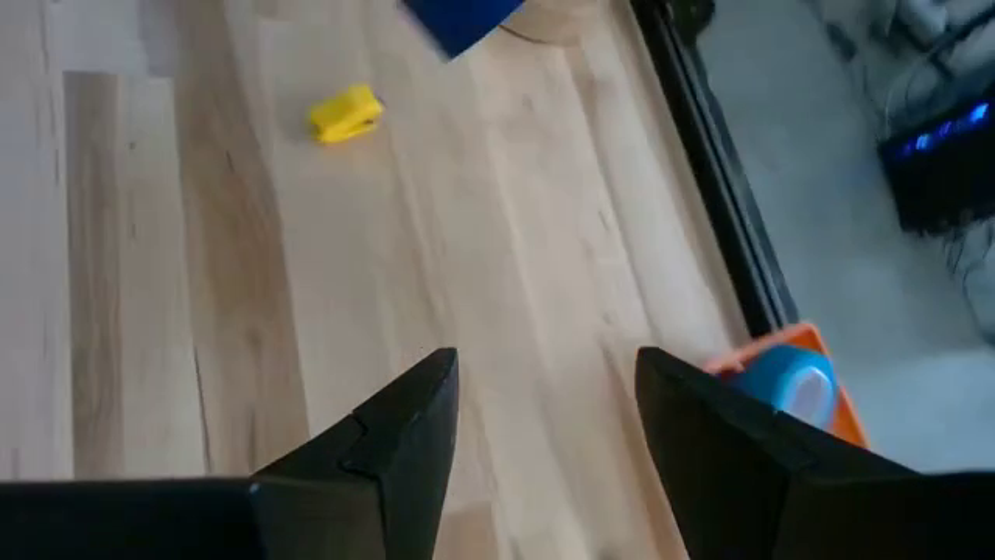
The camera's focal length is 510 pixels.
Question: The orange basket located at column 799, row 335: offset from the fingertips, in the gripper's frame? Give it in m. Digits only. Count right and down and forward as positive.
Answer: (0.176, 0.091, 0.195)

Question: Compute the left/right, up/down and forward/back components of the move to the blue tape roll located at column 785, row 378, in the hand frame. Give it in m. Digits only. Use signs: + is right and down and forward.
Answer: (0.151, 0.101, 0.159)

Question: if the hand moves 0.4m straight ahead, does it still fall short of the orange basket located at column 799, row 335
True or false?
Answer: False

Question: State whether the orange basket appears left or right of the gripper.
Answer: right

